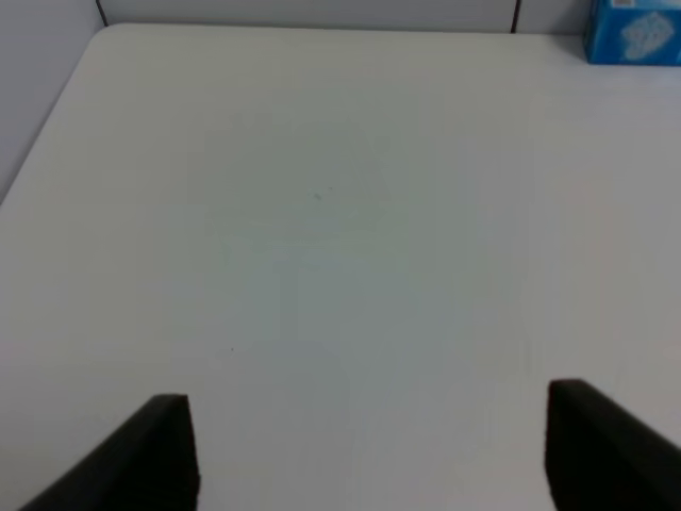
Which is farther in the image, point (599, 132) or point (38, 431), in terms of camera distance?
point (599, 132)

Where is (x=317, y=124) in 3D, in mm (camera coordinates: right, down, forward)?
(-16, -97, 490)

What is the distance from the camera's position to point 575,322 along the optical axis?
0.37 metres

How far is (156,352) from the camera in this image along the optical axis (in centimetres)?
35.8

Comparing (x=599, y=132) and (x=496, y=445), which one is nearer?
(x=496, y=445)

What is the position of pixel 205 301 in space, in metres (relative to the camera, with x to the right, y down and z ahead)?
(-0.078, 0.029, 0.381)

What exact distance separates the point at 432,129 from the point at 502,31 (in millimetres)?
152

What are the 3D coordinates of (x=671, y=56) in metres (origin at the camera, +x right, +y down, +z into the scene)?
(0.272, -0.159, 0.535)

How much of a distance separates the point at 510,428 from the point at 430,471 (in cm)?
4.8

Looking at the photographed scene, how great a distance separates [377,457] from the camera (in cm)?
31.9

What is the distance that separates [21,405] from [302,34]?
382 mm

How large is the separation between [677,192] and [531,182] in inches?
3.81

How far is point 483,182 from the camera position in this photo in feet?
1.47

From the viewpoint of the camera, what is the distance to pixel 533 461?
318 millimetres

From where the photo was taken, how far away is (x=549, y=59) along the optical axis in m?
0.55

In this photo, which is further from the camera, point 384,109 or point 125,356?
point 384,109

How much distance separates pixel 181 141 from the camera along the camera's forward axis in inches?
18.77

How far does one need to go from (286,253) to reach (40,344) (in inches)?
5.82

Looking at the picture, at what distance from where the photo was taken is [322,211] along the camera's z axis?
430 millimetres

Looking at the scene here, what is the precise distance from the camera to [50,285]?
1.275ft

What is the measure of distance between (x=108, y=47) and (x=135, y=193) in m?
0.19
